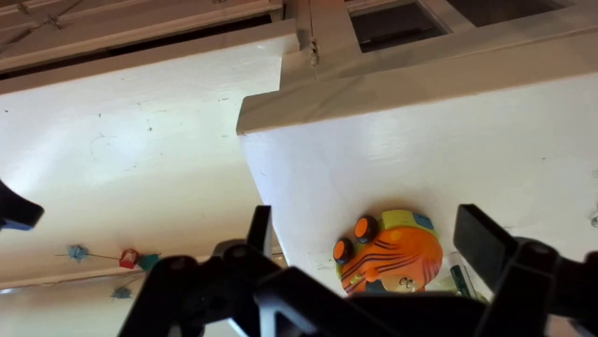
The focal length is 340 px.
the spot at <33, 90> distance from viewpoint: 49.3 cm
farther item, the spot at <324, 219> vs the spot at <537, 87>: the spot at <324, 219>
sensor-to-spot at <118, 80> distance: 48.2 cm
